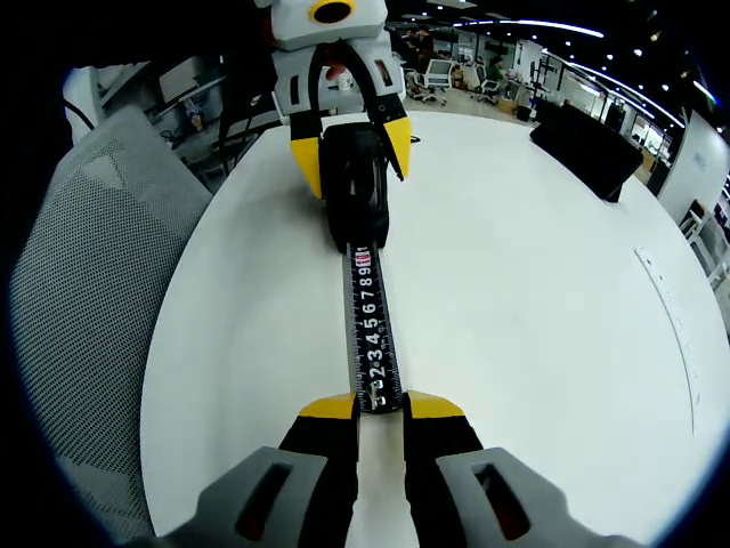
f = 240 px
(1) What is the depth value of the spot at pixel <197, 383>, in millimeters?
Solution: 124mm
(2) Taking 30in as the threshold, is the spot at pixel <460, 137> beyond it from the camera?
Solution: Nope
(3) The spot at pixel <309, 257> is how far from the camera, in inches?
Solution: 7.3in
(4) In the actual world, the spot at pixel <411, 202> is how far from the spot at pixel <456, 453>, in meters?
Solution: 0.211m
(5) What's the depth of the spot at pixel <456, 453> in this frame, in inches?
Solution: 2.4in
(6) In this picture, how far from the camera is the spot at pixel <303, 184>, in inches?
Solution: 10.0in
